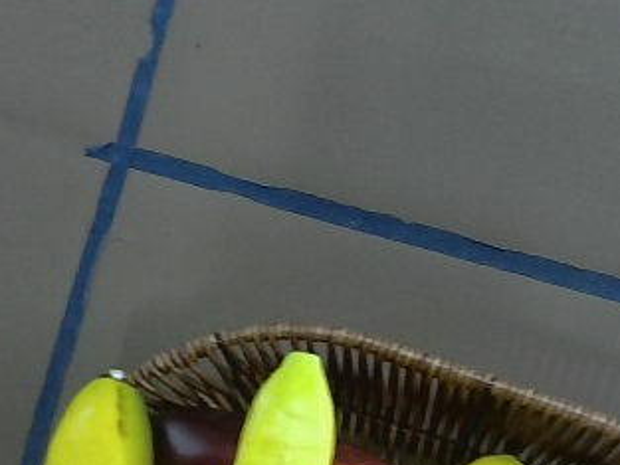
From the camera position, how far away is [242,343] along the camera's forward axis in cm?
36.2

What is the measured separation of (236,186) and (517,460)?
0.170 meters

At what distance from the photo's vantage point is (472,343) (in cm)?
38.9

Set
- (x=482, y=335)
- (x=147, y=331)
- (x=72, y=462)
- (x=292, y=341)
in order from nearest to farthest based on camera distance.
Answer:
1. (x=72, y=462)
2. (x=292, y=341)
3. (x=482, y=335)
4. (x=147, y=331)

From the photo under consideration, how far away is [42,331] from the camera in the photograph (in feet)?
1.395

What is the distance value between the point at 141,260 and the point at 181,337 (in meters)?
0.040

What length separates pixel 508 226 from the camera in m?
0.391

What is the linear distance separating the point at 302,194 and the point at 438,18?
3.85 inches

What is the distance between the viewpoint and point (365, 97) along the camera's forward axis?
409 mm

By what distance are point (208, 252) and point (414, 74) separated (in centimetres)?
12.1

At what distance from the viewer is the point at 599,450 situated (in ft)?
1.122

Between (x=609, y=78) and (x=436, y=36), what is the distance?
7.6 cm

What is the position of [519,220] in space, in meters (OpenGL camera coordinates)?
(0.090, 0.005, -0.391)

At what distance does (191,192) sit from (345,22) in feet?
0.338

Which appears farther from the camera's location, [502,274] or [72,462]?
[502,274]

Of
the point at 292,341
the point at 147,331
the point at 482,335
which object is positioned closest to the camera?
the point at 292,341

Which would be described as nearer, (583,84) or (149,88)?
(583,84)

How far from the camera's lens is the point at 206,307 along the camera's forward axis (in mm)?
412

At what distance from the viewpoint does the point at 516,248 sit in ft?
1.279

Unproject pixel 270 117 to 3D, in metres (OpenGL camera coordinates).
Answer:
(-0.018, 0.052, -0.416)

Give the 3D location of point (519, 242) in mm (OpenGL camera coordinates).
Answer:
(90, -4, -390)

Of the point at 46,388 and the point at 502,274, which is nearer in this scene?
the point at 502,274

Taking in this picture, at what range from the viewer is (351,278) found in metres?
0.401
